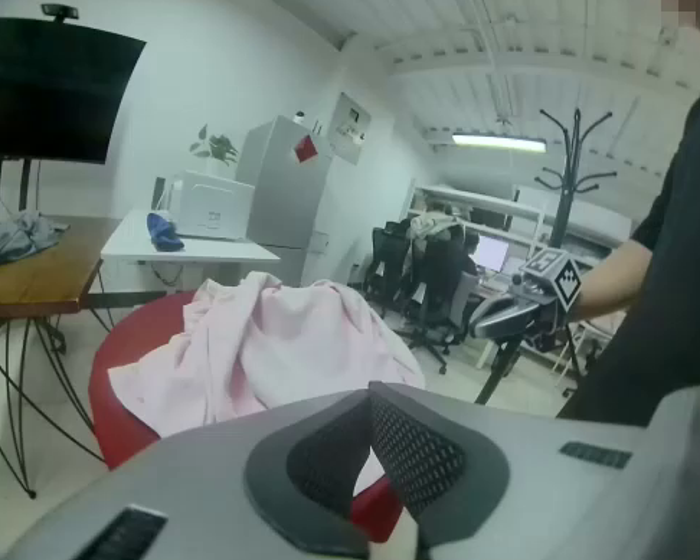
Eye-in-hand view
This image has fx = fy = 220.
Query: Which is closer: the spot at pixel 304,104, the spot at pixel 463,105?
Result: the spot at pixel 304,104
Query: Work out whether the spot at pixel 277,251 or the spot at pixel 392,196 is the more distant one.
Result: the spot at pixel 392,196
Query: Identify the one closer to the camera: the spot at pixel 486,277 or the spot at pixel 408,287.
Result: the spot at pixel 408,287
